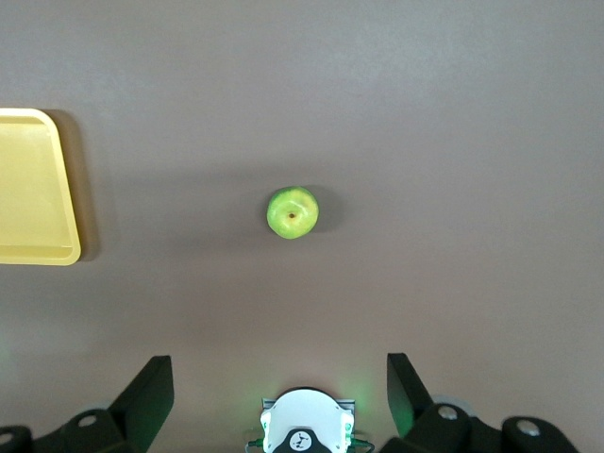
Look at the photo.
<question>Let me know whether the apple exceeds 3.8 centimetres in width. True or false?</question>
<answer>true</answer>
<question>Which is nearer to us in this shot, the apple or the tray?</question>
<answer>the apple</answer>
